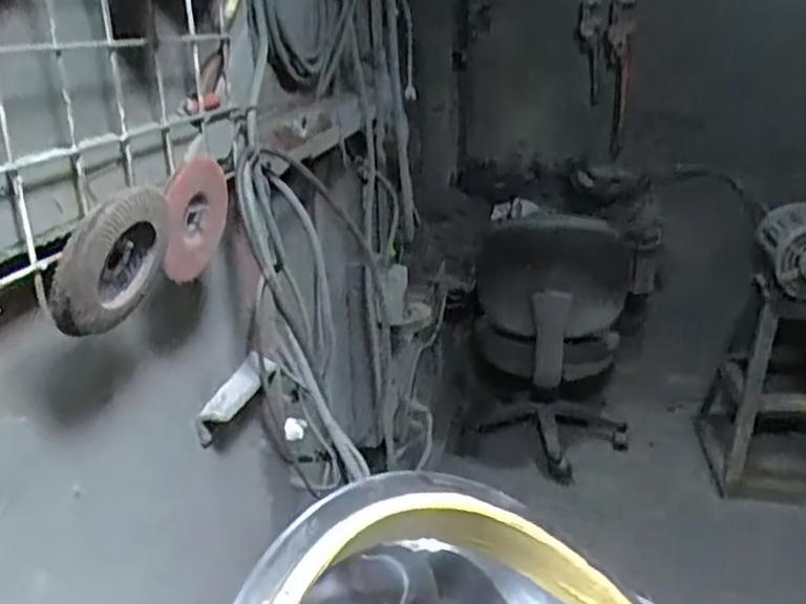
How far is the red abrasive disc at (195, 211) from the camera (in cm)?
58.5
